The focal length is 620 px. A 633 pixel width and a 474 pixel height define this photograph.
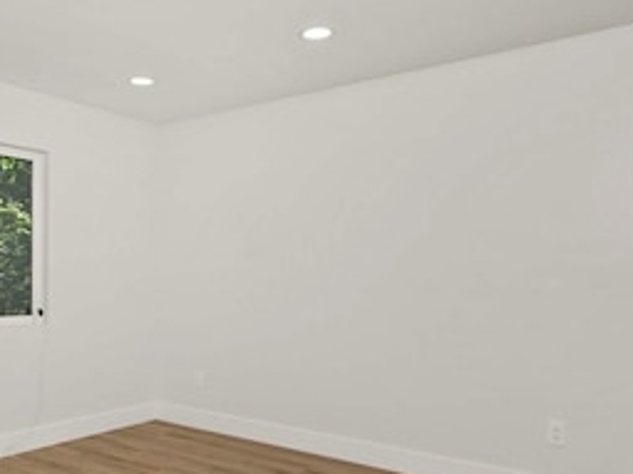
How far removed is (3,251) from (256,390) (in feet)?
6.94

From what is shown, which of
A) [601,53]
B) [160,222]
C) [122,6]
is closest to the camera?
[122,6]

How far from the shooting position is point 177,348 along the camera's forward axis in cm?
505

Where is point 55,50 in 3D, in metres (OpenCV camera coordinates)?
(-1.52, -1.06, 3.49)

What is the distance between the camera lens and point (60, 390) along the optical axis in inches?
167

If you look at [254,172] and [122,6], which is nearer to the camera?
[122,6]

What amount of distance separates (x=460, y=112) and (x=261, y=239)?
1.62 meters

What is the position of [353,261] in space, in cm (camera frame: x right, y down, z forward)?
(21, 19, 429)

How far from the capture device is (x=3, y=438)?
3772 mm

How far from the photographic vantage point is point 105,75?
397 cm

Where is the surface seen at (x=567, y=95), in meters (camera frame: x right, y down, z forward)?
(1.29, -0.73, 3.73)

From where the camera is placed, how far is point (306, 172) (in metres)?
4.54

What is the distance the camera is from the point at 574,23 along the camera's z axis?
11.6ft

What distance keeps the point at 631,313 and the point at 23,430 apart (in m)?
3.76

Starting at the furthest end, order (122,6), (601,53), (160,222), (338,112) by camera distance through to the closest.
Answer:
(160,222) → (338,112) → (601,53) → (122,6)

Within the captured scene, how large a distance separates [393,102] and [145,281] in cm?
244

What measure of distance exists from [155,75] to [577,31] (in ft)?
7.88

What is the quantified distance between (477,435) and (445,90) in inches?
81.9

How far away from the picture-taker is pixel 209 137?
503 centimetres

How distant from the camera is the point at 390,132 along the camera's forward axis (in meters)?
4.23

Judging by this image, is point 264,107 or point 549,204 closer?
point 549,204

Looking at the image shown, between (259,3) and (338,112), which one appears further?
(338,112)

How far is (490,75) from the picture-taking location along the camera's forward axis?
394cm
